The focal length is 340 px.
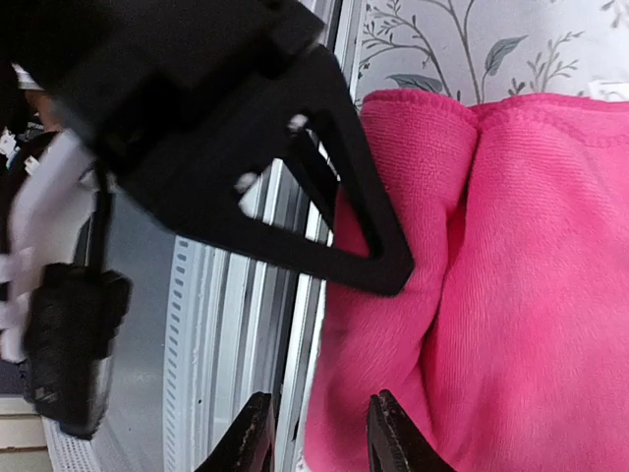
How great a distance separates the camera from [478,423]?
103 millimetres

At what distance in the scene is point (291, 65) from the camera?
3.22 inches

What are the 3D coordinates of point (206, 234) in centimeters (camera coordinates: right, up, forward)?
(-2.7, 0.0, 7.9)

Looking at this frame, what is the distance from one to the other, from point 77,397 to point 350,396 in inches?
3.36

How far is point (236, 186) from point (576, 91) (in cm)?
13.7

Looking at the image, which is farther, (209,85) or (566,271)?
(566,271)

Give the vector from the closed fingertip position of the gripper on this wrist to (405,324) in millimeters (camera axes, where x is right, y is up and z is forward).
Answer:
(29, 21, 15)

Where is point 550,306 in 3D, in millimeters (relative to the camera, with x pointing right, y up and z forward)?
(79, -25, 93)

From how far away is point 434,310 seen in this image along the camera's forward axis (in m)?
0.115

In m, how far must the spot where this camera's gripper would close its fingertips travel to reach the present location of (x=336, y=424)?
0.019

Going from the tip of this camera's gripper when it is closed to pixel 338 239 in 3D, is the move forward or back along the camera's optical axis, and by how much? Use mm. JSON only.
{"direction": "forward", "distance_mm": 23}

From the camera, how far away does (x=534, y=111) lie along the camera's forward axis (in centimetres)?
9.5

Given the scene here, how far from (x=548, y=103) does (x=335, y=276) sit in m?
0.099

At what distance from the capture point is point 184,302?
26.4cm

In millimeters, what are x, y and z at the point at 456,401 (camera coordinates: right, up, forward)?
(53, -64, 109)

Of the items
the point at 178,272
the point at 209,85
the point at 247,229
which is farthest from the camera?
the point at 178,272

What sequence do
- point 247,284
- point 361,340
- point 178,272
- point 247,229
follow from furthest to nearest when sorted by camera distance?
point 178,272 > point 247,284 > point 361,340 > point 247,229

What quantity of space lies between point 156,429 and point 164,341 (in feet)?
0.369

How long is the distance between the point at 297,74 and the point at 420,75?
0.309ft

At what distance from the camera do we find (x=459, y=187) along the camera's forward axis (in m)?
0.111

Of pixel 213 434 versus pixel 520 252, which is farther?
pixel 213 434

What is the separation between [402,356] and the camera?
108 millimetres

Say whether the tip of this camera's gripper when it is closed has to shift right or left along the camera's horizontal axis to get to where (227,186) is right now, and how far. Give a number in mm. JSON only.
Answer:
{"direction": "left", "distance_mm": 23}

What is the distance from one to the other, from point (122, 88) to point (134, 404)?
421mm

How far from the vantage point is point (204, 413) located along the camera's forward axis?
0.234 meters

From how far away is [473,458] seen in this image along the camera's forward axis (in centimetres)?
10.1
